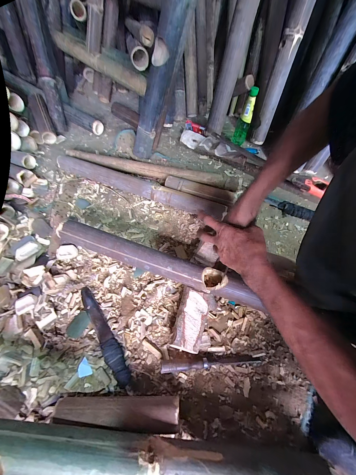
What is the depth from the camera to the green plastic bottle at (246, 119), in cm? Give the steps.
Opposite edges: (256, 86), (236, 145)
True size parallel to the image plane ≈ 25.7 cm
Size in pixels = √((256 - 236)² + (145 - 86)²) = 62 px
Focal length ≈ 190 px
Depth = focal length · true size / size in pixels = 190 · 25.7 / 62 = 78.8 cm
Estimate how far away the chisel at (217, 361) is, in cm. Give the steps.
Opposite edges: (160, 368), (261, 357)
True size parallel to the image plane ≈ 24.2 cm
Size in pixels = √((261 - 160)² + (368 - 357)²) = 102 px
Depth = focal length · true size / size in pixels = 190 · 24.2 / 102 = 45.1 cm
